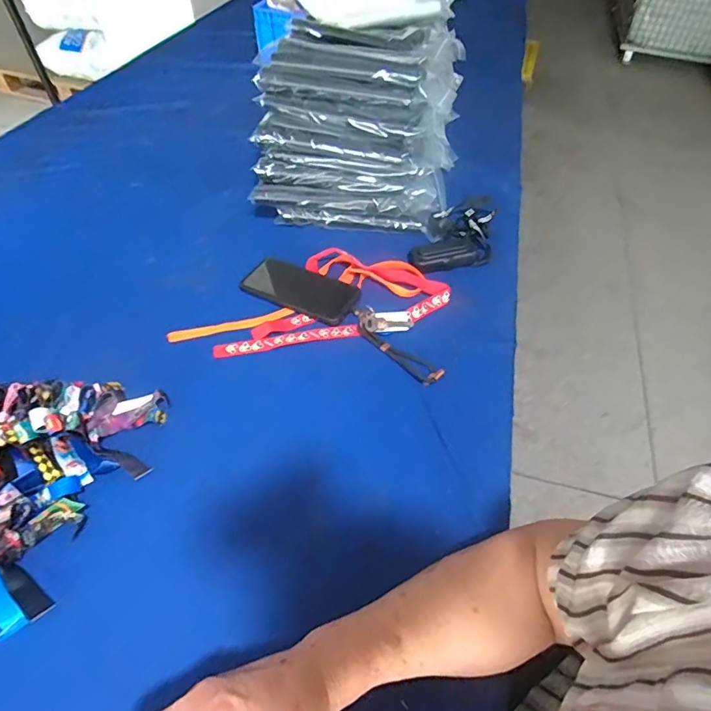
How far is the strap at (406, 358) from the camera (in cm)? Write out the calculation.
Edges: (358, 330), (442, 376)
Physical size ≈ 12.9 cm
Size in pixels = √((442 - 358)² + (376 - 330)²) = 96 px
Focal length ≈ 470 px
Distance from the camera = focal length · physical size / size in pixels = 470 · 12.9 / 96 = 63.2 cm
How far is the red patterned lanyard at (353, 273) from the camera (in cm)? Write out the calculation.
Edges: (217, 345), (433, 312)
Physical size ≈ 32.1 cm
Size in pixels = √((433 - 217)² + (345 - 312)²) = 219 px
Distance from the camera = focal length · physical size / size in pixels = 470 · 32.1 / 219 = 68.9 cm
